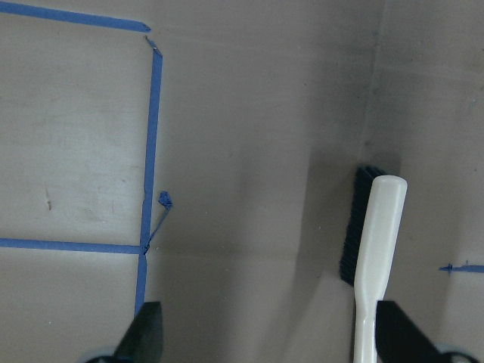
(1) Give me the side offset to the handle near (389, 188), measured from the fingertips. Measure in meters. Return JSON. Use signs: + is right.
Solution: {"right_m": 0.139}
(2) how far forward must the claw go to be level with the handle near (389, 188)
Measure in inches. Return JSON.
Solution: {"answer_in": 8.2}
